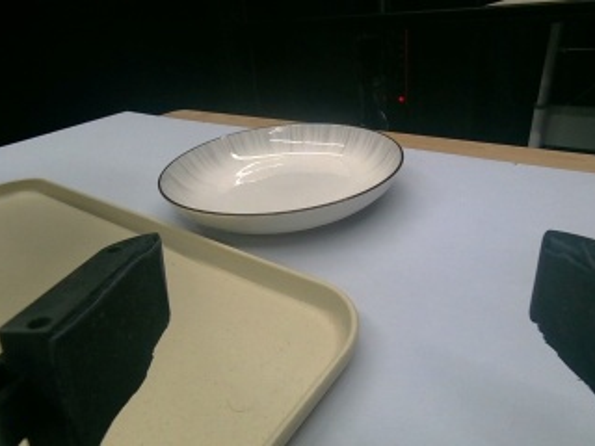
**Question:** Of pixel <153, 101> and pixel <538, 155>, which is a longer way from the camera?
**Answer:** Pixel <153, 101>.

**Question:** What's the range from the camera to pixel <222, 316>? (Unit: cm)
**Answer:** Around 19.9cm.

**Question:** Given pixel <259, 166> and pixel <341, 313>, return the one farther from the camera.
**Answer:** Pixel <259, 166>.

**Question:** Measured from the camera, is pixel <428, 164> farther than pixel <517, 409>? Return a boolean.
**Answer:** True

